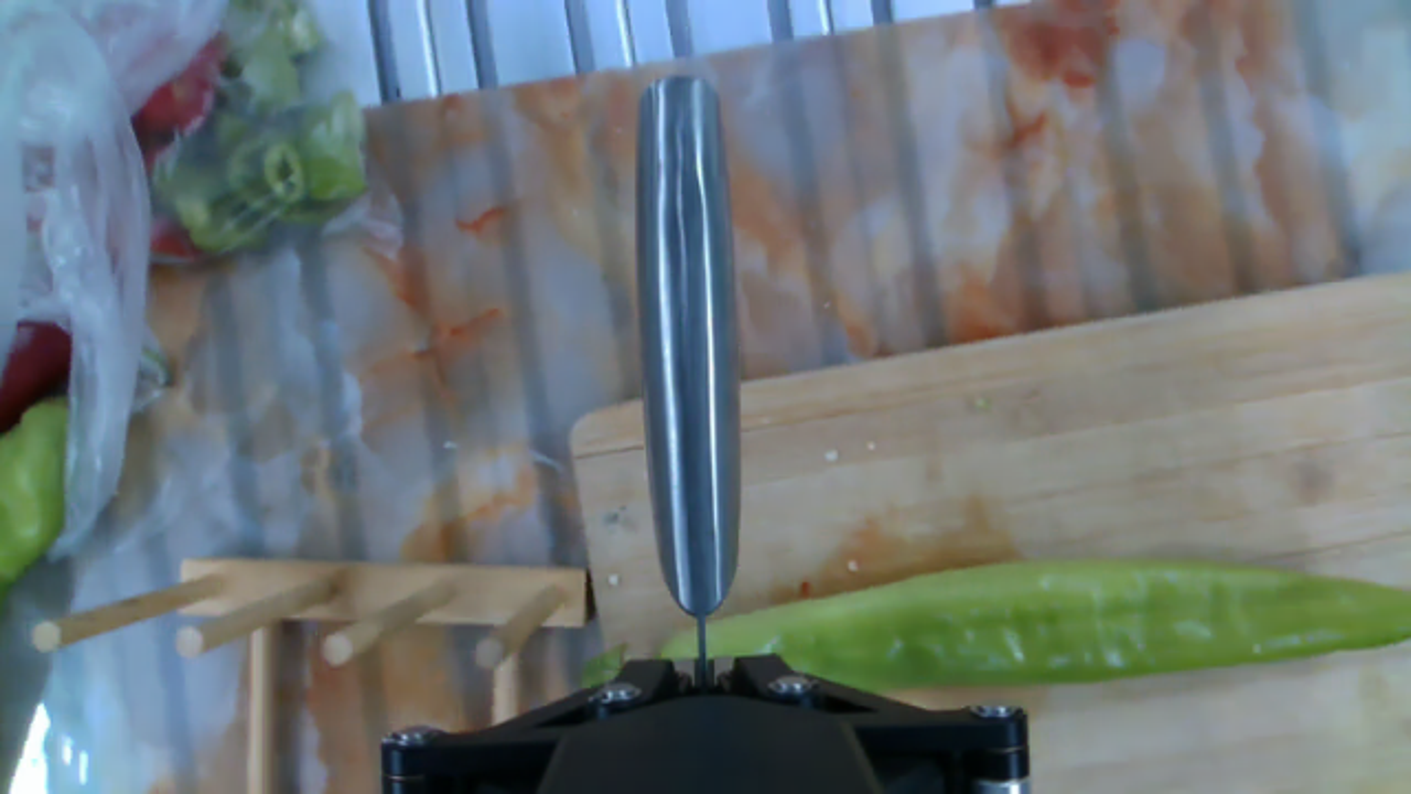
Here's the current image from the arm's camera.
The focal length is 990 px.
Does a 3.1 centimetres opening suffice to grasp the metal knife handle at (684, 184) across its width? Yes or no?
yes

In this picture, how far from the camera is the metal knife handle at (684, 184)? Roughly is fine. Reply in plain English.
The depth is 15 centimetres.

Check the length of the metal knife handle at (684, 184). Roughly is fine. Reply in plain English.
Probably 9 centimetres.

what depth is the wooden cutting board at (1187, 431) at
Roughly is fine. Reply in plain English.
37 centimetres.

